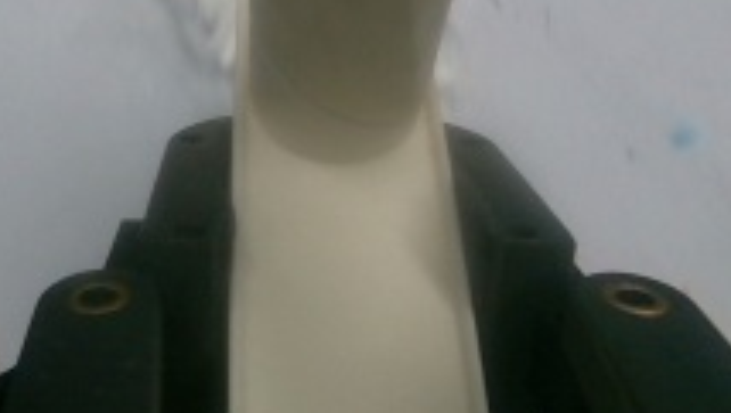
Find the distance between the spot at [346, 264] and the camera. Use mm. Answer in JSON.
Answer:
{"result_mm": 89}
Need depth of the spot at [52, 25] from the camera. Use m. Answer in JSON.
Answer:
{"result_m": 0.233}
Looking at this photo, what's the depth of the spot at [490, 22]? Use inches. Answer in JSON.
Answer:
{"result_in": 10.8}
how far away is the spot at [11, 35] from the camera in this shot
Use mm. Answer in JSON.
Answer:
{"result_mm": 228}
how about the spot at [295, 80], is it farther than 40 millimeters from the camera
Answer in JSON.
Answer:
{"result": true}
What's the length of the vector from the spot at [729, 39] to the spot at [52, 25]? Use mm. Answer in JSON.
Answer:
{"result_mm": 248}
